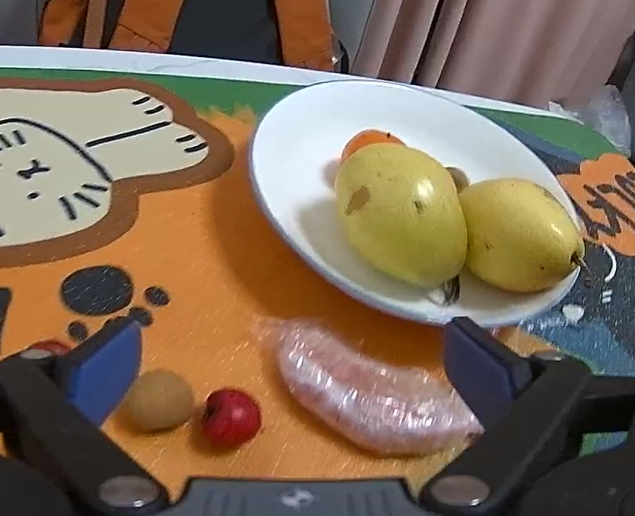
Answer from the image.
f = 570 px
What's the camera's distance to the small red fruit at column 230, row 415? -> 21.9 centimetres
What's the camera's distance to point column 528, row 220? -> 26.8 centimetres
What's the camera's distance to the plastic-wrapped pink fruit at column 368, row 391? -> 24.1 centimetres
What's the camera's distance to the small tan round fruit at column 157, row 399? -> 21.6 centimetres
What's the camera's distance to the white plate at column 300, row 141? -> 33.9 centimetres
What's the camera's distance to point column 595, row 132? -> 51.4 centimetres
